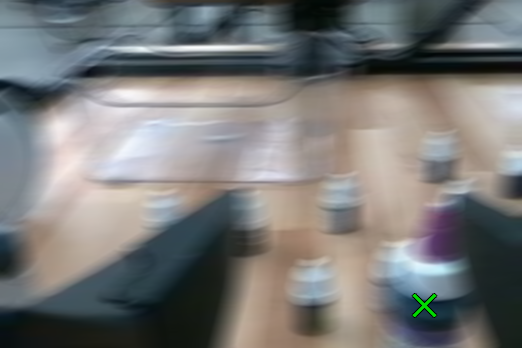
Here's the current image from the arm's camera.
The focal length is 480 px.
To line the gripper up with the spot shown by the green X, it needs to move 3.2 cm right.
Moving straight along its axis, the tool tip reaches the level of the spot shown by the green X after 5.2 cm.
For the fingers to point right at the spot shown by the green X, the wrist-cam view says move down.
